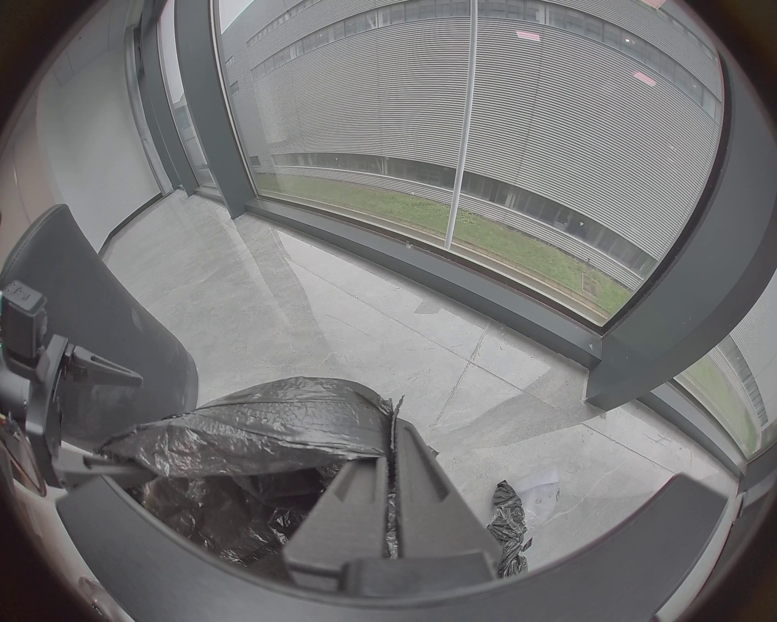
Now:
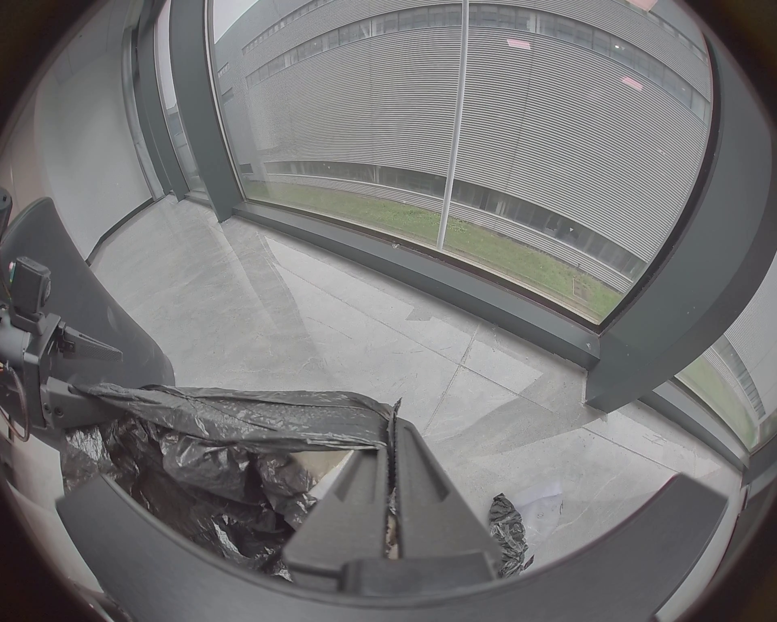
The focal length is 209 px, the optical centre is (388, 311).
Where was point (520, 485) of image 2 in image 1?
[521, 473]
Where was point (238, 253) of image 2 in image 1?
[254, 250]
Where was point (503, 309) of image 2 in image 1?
[511, 310]
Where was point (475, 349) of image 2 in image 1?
[484, 347]
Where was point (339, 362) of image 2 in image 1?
[357, 358]
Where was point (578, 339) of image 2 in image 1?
[582, 340]
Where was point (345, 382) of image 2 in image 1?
[363, 376]
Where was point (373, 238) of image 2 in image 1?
[387, 238]
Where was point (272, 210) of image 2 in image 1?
[285, 207]
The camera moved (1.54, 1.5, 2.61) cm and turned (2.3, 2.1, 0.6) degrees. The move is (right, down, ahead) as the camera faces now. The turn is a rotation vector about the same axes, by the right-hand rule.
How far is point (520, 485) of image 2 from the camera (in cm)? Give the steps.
Match in image 1: (521, 473)
Lens distortion: too large to triangulate
Depth by eye ~ 22.2 cm
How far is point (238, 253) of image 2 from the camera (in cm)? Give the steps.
Match in image 1: (254, 250)
Lens distortion: too large to triangulate
Depth by eye ~ 59.9 cm
